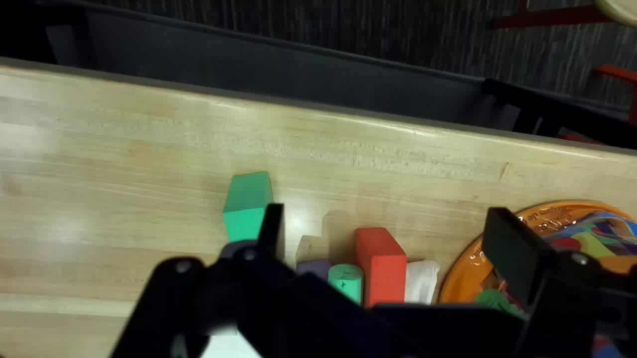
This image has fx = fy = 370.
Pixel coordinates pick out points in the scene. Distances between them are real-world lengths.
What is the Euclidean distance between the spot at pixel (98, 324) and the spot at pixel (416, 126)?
0.456 m
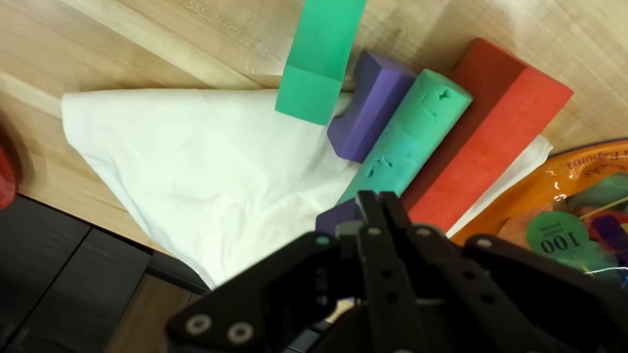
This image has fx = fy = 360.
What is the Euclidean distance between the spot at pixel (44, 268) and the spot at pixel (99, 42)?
2.154 m
